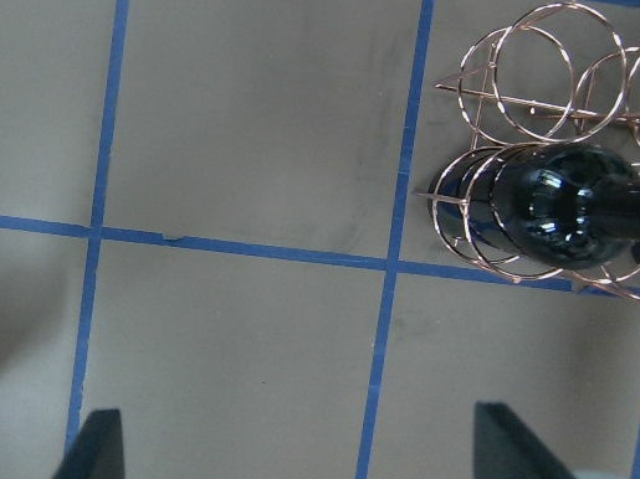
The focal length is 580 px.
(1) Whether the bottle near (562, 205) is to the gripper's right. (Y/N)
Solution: Y
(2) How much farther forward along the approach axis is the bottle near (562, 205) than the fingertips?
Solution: roughly 14.9 centimetres
